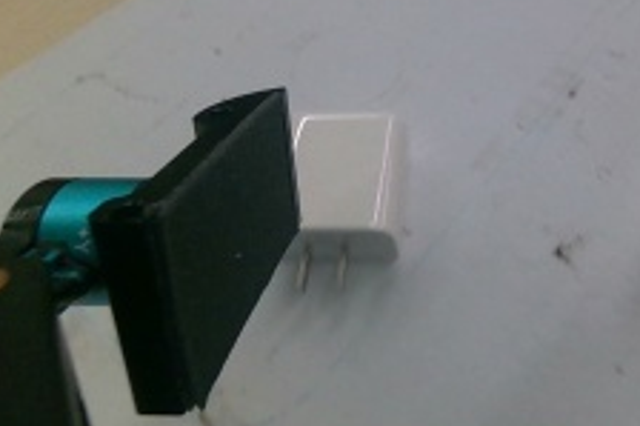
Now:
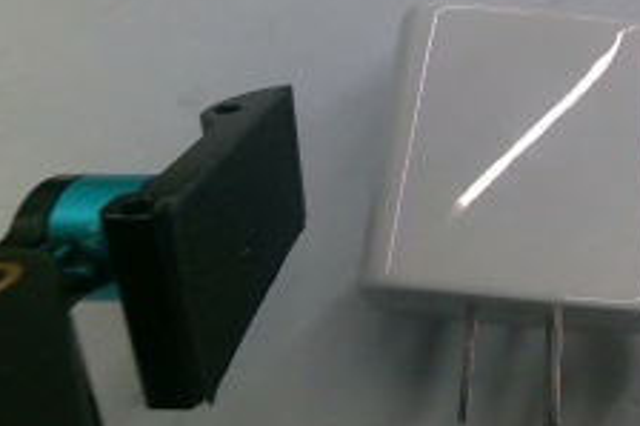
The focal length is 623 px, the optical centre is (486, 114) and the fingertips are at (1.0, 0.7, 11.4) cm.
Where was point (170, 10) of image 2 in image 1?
[173, 134]
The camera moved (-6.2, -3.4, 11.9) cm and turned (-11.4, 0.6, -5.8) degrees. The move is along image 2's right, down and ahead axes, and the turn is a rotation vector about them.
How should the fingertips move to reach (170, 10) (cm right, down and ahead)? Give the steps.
Same point in image 1: (173, 134)
Lens distortion: small
Without the rotation = (173, 134) rotated by (11.4, -0.6, 5.8) degrees = (165, -24)
Disparity in y = -24 - 10 = -34 px
Pixels from centre = -24 - 114 = -138 px
Depth = (focal length × move down - pixels from centre × move ahead) / disparity = (623 × (-3.4) - (-138) × 11.9) / (-34) = (-2118.2 - (-1642.2)) / (-34) = -476 / (-34) = 14.0 cm
Right of the camera = (x - centre x) × depth / focal length = (170 - 486) × 14.0 / 623 = -7.1 cm
Down from the camera = (y - centre y) × depth / focal length = (10 - 114) × 14.0 / 623 = -2.3 cm
From the fingertips = (right, down, depth) - fingertips = (-7.1, -2.3, 14.0) - (1.0, 0.7, 11.4) = (-8.1, -3.0, 2.6) cm
Between the fingers? no
